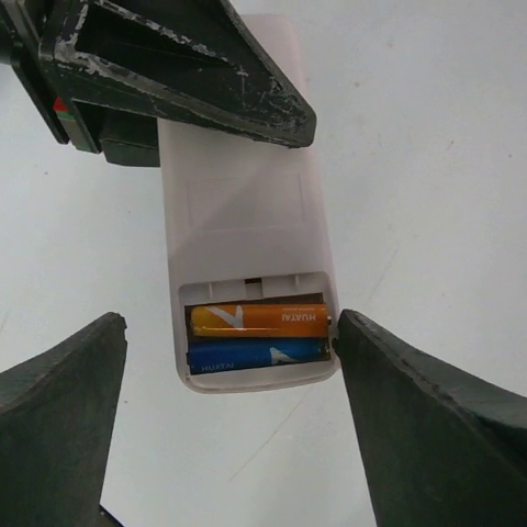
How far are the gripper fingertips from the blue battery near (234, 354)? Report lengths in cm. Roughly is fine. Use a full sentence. The distance from the fingertips to the blue battery near (234, 354) is 1 centimetre.
